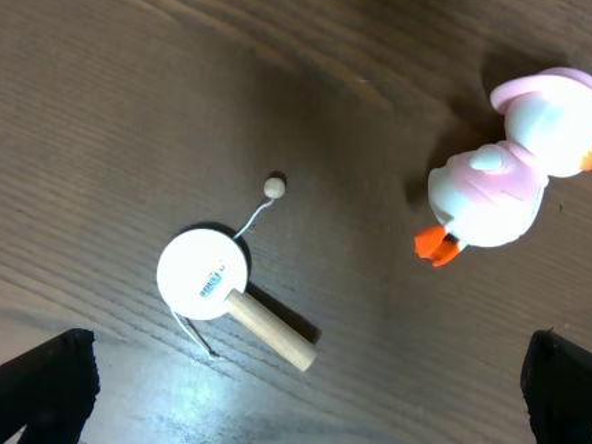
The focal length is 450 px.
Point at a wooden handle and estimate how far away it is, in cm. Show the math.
Pixel: (255, 317)
Endpoints: (227, 295), (312, 362)
Apparent size = √((312 − 227)² + (362 − 295)²) = 108 px
True size ≈ 5.9 cm
Depth = focal length × true size / apparent size = 450 × 5.9 / 108 = 24.6 cm
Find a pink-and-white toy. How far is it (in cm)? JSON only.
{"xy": [565, 119], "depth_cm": 21.7}
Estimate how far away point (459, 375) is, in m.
0.266
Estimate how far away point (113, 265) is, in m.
0.256
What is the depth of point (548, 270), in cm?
27.0
